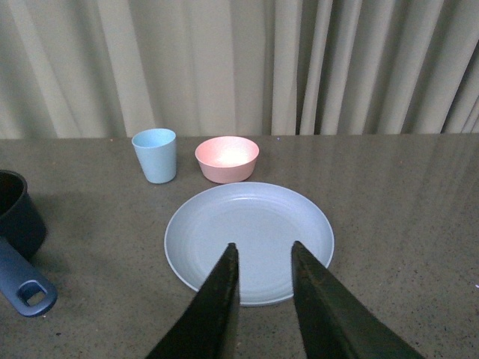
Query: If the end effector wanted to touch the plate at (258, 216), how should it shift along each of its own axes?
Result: right: 20 mm, then down: 206 mm, then forward: 298 mm
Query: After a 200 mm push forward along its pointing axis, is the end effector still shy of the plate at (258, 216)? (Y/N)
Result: Y
